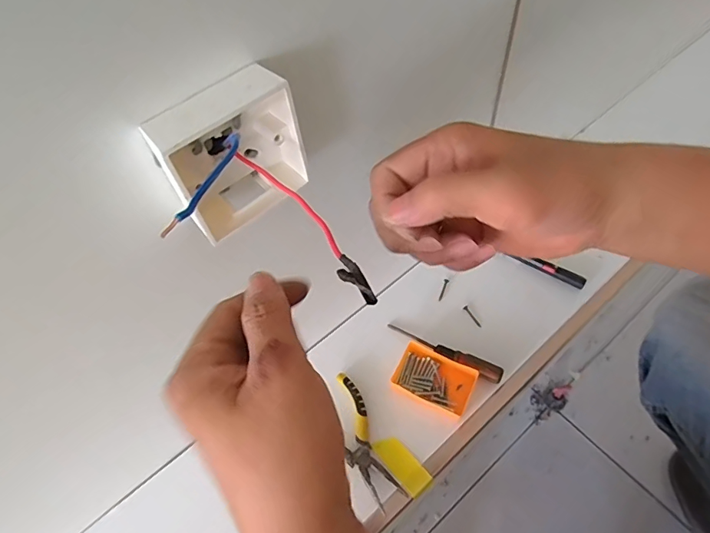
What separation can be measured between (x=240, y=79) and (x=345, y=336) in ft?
1.320

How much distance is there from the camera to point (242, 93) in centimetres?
26.9

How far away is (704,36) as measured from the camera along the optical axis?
0.786m

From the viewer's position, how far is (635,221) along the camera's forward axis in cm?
25.0

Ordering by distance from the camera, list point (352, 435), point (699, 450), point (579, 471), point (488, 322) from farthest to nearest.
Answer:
point (579, 471) > point (488, 322) > point (352, 435) > point (699, 450)

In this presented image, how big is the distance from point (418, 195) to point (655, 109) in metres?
0.858

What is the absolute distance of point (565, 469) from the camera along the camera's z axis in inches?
27.34

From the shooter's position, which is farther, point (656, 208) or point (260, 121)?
point (260, 121)

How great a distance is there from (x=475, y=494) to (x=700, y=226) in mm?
567

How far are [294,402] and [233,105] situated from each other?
0.551ft

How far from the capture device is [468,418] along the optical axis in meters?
0.591

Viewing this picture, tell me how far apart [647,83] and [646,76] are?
0.014 meters

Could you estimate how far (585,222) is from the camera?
0.238m

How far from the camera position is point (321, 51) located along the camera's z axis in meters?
0.324

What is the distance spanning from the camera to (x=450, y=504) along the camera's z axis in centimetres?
68.7

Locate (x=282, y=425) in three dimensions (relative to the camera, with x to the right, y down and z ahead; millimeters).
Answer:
(-30, 66, 194)

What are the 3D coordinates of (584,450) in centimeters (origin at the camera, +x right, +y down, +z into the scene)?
(34.7, 27.8, 70.4)

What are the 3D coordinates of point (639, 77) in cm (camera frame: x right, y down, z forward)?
(50.9, -33.9, 83.2)

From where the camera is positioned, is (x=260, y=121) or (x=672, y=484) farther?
(x=672, y=484)

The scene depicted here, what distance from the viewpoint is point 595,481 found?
2.235ft

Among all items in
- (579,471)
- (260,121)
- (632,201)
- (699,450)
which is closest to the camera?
(632,201)

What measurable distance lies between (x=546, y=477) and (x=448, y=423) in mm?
228

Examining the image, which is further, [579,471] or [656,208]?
[579,471]
